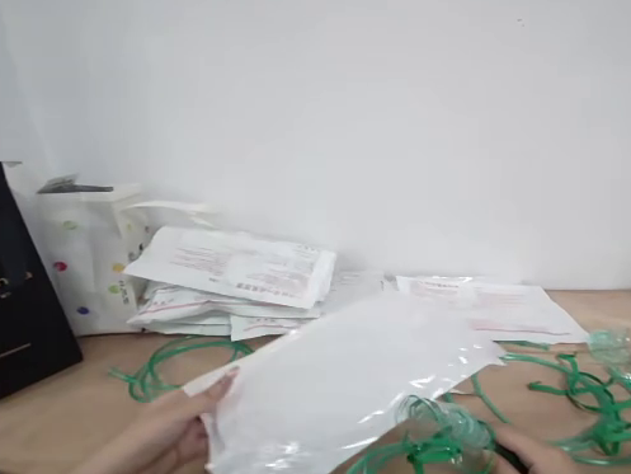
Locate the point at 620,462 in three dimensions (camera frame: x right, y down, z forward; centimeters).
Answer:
(27.2, 26.2, 35.1)

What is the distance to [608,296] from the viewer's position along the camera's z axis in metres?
0.611

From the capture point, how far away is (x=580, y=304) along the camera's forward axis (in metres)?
0.594

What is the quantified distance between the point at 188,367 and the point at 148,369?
1.77 inches

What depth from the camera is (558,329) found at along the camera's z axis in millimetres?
529

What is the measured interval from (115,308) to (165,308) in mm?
96

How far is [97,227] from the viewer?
548 millimetres

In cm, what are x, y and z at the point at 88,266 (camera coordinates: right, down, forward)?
(-29.3, 4.9, 56.5)

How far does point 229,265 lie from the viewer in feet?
1.814

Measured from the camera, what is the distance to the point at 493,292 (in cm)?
62.5

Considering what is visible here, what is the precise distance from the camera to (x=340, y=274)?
2.114 ft

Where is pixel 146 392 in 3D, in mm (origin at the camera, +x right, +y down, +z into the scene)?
(-181, 222, 483)

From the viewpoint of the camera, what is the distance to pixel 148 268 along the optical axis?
0.548m

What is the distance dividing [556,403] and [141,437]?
387mm

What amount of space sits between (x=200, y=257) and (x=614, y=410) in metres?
0.509

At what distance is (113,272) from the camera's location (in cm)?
57.0
